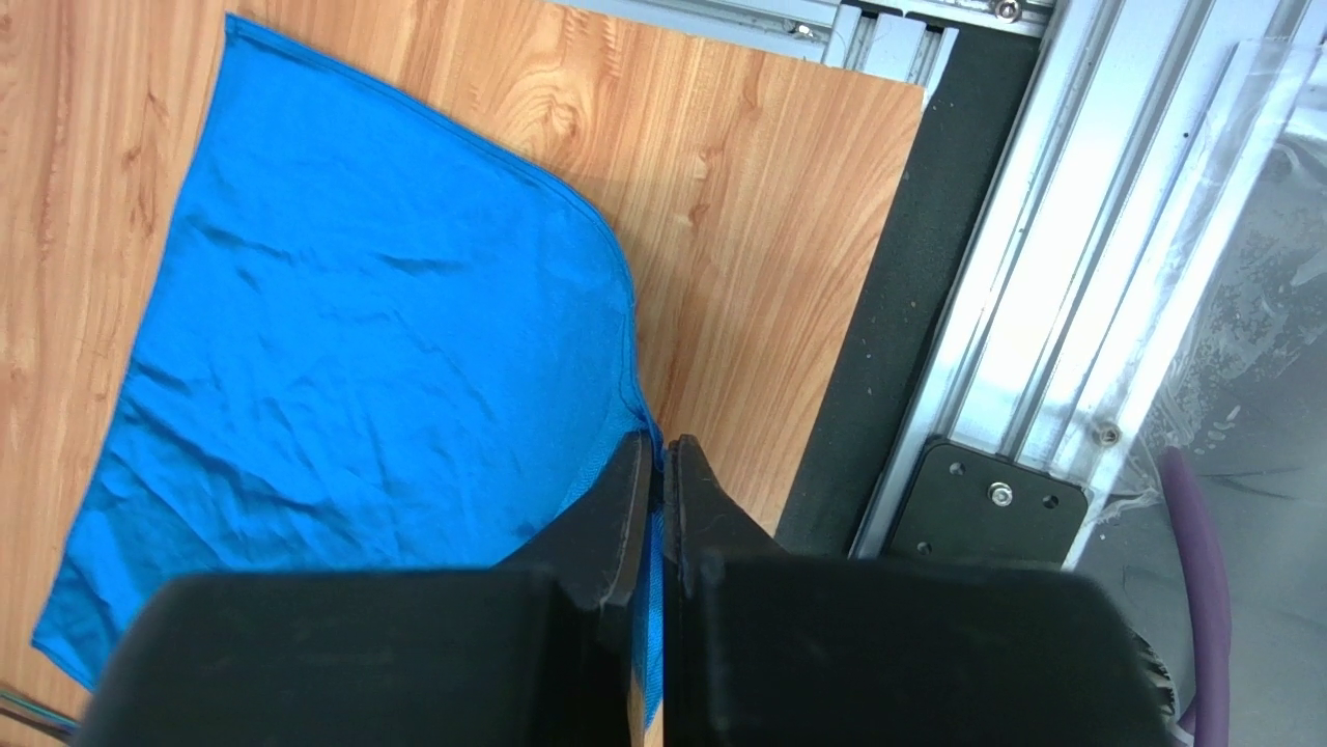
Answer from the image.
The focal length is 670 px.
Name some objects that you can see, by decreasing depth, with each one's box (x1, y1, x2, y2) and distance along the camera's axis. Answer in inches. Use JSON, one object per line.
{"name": "purple tube", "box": [1158, 447, 1233, 747], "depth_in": 11.0}
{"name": "clear plastic bag", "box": [1057, 42, 1327, 521], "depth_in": 10.7}

